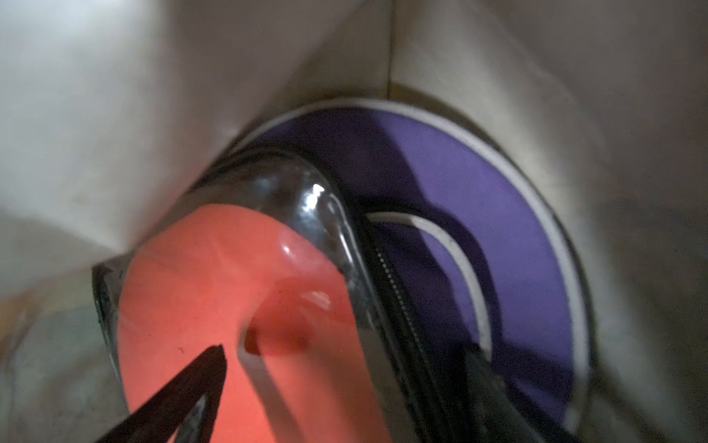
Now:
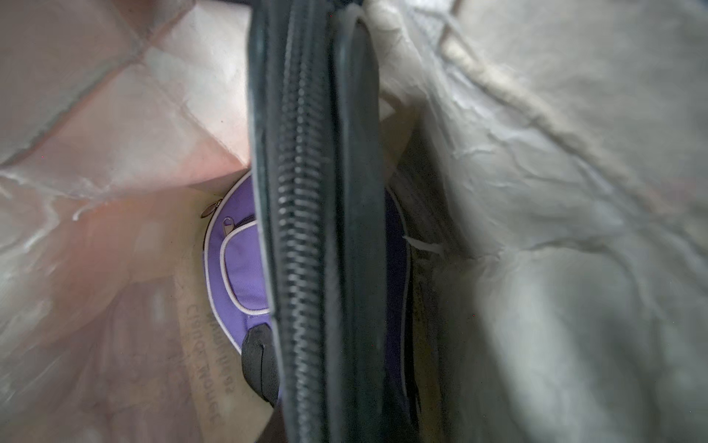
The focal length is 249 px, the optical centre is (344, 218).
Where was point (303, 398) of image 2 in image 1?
moved
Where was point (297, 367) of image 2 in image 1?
moved
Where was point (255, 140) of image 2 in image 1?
moved
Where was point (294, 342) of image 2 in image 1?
moved
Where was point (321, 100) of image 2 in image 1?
moved
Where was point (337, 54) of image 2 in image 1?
moved
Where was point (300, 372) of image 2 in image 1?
moved
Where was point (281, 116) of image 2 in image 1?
moved
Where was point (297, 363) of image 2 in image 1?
moved
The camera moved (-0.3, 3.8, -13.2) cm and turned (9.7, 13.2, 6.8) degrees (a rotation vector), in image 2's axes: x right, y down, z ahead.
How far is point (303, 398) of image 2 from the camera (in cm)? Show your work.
In image 1: it moved, so can't triangulate
Depth by eye ≈ 5.6 cm
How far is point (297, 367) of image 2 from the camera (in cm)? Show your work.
In image 1: it moved, so can't triangulate
Depth by eye ≈ 5.6 cm
